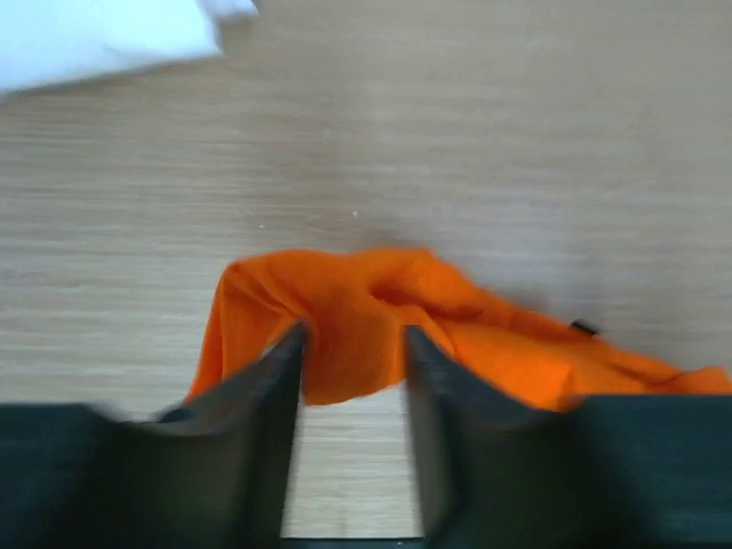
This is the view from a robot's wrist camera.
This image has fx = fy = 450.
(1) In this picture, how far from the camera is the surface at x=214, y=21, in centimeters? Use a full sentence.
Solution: Seen from the camera, the surface at x=214, y=21 lies at a depth of 32.8 cm.
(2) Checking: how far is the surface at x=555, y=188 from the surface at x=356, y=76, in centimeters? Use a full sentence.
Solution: As the crow flies, the surface at x=555, y=188 to the surface at x=356, y=76 is 19.6 cm.
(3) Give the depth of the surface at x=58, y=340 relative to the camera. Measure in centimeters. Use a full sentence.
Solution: Measured from the camera, the surface at x=58, y=340 is 39.2 cm away.
